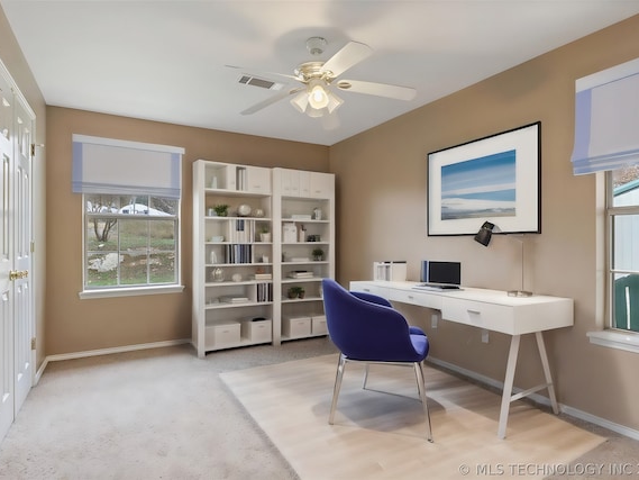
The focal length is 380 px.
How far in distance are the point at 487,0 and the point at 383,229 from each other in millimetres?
2495

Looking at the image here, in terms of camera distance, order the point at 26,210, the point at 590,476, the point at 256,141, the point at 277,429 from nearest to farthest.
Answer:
1. the point at 590,476
2. the point at 277,429
3. the point at 26,210
4. the point at 256,141

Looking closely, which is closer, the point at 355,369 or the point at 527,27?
the point at 527,27

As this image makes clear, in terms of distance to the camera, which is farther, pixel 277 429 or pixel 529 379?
pixel 529 379

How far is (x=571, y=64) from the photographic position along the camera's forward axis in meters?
2.57

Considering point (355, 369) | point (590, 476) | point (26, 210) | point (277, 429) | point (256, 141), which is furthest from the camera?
point (256, 141)

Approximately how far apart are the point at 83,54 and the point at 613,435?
14.0 ft

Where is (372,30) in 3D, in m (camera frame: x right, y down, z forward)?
(0.33, -1.32, 2.40)

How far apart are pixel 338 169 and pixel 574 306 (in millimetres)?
3240

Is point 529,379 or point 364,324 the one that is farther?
point 529,379

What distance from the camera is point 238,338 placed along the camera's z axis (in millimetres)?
4213

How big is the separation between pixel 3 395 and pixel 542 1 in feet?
12.6

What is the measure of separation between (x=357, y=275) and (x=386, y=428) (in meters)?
2.46

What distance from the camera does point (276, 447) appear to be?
2169 mm

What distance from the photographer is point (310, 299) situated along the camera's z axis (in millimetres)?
4663

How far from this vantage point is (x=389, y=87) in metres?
2.44

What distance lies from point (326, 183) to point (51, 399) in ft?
11.3

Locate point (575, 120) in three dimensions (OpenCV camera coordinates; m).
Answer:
(1.69, -0.78, 2.52)

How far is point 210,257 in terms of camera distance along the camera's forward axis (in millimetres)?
4237

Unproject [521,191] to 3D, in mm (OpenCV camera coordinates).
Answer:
(1518, -363, 2874)

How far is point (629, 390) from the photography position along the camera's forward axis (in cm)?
230

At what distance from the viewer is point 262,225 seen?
184 inches

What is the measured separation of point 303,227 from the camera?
16.4ft
